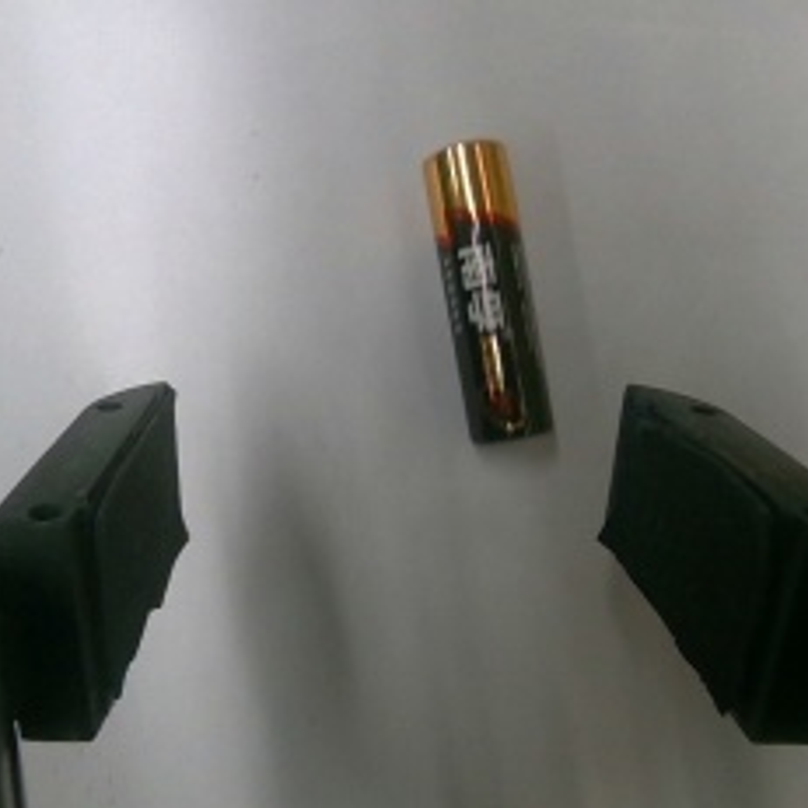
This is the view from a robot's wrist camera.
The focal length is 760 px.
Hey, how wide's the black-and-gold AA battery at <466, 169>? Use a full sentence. The breadth of the black-and-gold AA battery at <466, 169> is about 1.3 centimeters.
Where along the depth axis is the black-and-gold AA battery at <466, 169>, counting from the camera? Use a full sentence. In camera coordinates, the black-and-gold AA battery at <466, 169> has a depth of 12.4 centimeters.
